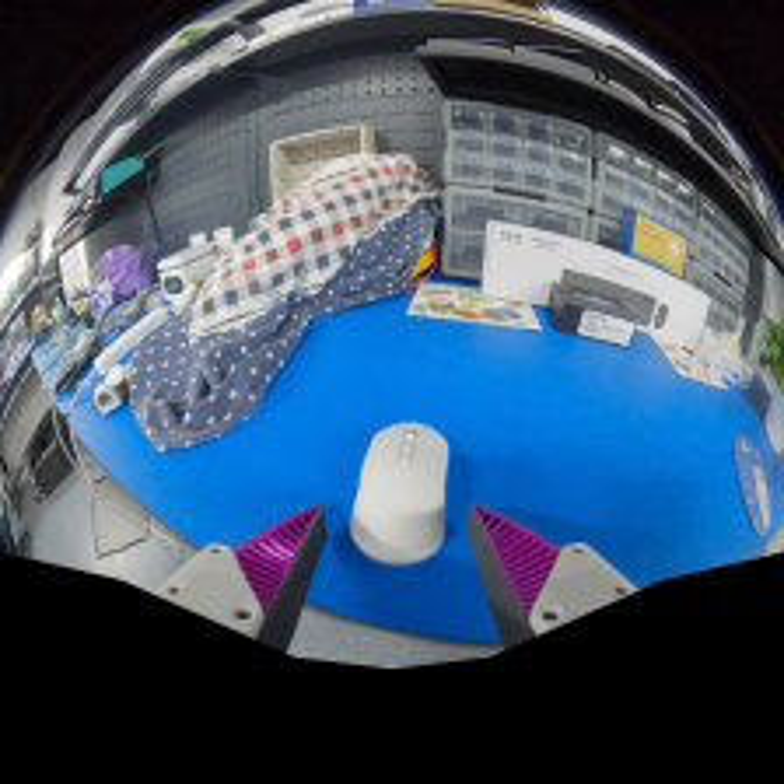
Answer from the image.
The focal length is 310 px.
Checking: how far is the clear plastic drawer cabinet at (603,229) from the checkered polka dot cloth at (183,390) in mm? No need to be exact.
726
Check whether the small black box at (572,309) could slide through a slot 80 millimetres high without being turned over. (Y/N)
Y
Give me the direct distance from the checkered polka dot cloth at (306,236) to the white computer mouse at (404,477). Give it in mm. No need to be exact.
350
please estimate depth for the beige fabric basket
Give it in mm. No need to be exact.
590
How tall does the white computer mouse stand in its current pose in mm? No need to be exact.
31
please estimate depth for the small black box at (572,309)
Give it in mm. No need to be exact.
391
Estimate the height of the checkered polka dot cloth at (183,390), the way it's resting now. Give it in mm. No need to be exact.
129
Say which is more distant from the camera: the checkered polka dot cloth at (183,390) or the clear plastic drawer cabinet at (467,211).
clear plastic drawer cabinet
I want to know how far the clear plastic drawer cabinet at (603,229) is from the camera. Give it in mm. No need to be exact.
406
